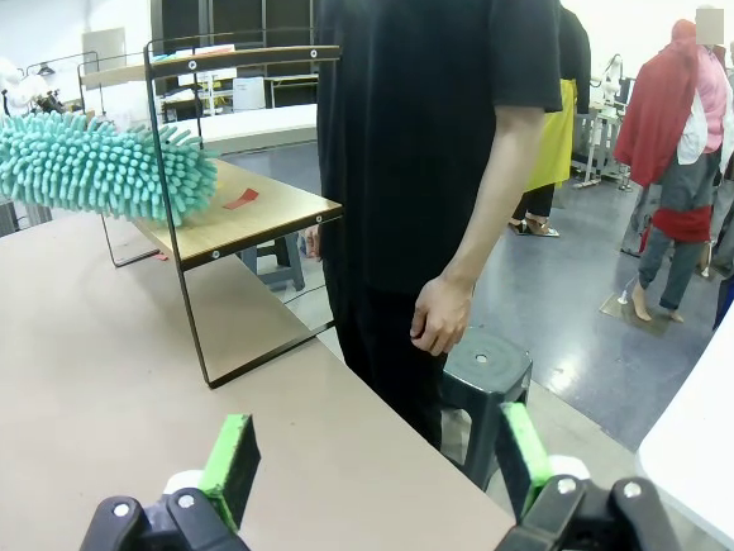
The spot at (x=605, y=427) has a depth from the camera of 145.6 cm.
The estimated distance from the spot at (x=441, y=179) to the spot at (x=658, y=416) is 152.0 cm.
The depth of the spot at (x=263, y=384) is 49.4 cm.
The depth of the spot at (x=61, y=516) is 31.1 cm.
The distance between the camera and the spot at (x=441, y=179) comes out to 60.4 cm.
